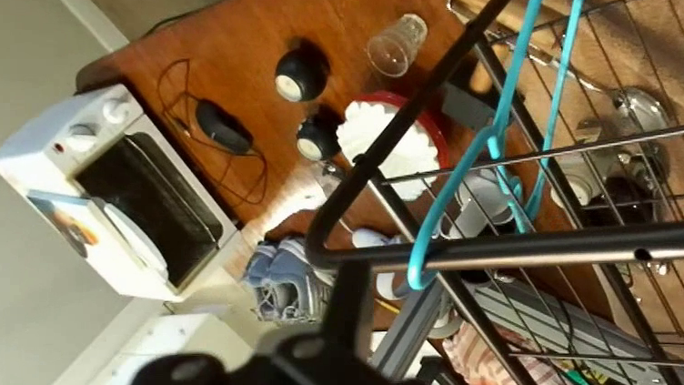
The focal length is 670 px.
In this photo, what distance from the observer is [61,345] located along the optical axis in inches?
86.85

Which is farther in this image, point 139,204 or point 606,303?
point 139,204

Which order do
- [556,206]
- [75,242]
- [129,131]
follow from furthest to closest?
[75,242]
[129,131]
[556,206]

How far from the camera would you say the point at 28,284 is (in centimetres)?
215.6

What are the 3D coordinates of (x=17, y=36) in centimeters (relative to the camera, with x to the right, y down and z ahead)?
(-99.3, -47.9, 222.5)

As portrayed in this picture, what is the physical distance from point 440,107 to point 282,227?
513mm

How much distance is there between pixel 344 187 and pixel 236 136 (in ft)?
2.214

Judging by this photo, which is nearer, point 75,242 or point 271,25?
point 271,25

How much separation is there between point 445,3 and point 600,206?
277 millimetres

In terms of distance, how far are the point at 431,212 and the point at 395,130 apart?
16.9 centimetres

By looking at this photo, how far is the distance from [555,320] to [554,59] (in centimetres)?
42.9

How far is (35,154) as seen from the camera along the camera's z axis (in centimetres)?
109.4

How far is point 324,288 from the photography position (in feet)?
4.075

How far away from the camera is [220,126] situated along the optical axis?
108.3 cm

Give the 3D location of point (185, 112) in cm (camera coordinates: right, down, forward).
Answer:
(-25.6, -13.2, 115.4)

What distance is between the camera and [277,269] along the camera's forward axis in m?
1.217

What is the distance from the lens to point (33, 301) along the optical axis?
2.159m

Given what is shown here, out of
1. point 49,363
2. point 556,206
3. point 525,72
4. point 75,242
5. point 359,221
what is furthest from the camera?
point 49,363

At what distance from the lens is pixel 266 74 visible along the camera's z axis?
96.3 cm

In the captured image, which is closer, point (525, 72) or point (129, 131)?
point (525, 72)

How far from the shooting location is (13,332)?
83.05 inches

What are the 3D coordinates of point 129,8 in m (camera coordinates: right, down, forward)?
(-0.685, -0.600, 2.309)

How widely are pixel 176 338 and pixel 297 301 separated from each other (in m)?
2.552
